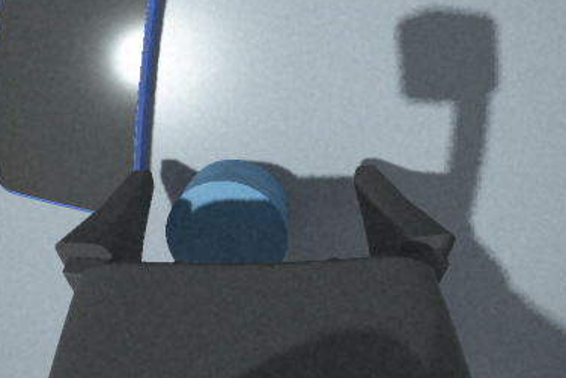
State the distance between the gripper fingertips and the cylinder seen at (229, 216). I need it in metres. 0.018
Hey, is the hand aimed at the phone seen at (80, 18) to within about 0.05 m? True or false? False
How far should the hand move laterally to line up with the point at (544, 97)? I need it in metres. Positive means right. +0.122
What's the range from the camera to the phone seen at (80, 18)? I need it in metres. 0.126
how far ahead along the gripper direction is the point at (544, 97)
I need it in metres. 0.013
